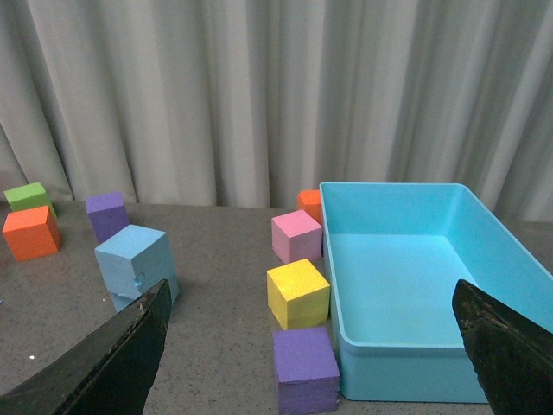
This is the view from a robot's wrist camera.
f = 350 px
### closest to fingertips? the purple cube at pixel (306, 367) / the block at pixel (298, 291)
the purple cube

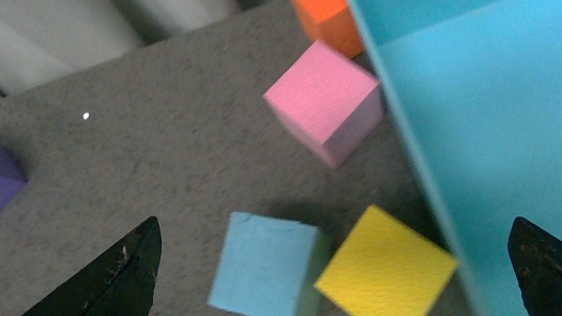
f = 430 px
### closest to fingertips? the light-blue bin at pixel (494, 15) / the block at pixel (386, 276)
the block

